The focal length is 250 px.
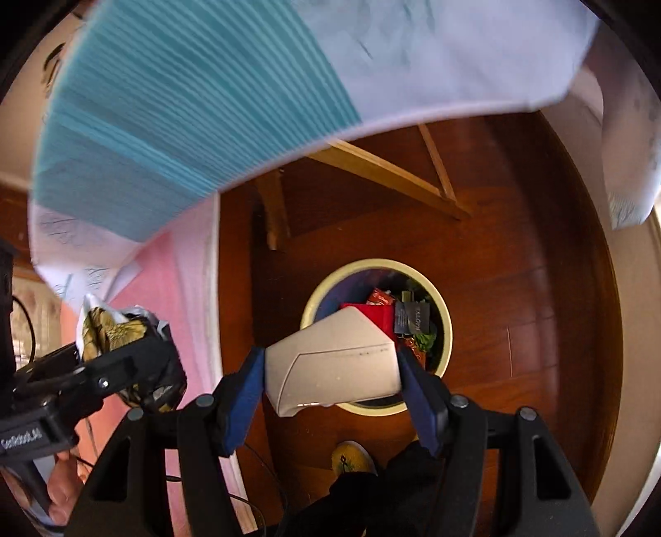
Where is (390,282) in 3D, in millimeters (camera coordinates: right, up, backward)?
(108, 2, -453)

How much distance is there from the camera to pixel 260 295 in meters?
0.759

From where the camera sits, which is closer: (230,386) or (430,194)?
(230,386)

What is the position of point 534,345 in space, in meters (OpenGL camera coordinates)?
(0.478, -0.145, -0.439)

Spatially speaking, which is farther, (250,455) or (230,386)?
(250,455)

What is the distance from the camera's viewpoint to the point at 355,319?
117mm

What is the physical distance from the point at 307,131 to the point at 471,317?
551mm

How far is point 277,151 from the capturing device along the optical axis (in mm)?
119

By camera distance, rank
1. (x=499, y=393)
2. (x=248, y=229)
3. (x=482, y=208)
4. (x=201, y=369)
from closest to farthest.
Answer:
(x=201, y=369) → (x=499, y=393) → (x=482, y=208) → (x=248, y=229)

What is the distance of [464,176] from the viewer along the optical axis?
22.12 inches

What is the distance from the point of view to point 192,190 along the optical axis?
13.8cm

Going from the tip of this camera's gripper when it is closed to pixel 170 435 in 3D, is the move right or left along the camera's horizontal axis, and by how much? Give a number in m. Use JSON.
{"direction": "left", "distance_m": 0.051}

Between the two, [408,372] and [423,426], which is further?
[408,372]

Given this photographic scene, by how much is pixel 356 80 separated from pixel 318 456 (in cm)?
79.9

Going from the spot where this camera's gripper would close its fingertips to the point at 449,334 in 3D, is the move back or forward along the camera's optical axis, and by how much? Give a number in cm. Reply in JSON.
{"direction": "forward", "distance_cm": 19.3}

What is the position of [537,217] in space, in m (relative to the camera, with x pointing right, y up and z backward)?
(0.525, 0.168, -0.468)

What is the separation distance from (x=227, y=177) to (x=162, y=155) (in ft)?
0.145

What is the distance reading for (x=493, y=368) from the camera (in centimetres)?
47.6

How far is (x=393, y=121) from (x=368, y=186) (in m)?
0.600

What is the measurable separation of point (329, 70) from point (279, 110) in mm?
30

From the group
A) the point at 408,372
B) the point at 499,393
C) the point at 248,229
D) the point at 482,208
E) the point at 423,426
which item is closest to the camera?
the point at 423,426

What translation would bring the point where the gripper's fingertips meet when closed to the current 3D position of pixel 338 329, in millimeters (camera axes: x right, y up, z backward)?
(2, 16, 16)

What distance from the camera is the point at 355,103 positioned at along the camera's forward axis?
9.1 centimetres

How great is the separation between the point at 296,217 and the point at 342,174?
18.9cm

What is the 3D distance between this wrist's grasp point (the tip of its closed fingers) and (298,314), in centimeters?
58.0

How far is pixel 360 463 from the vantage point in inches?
20.05

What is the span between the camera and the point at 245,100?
0.270ft
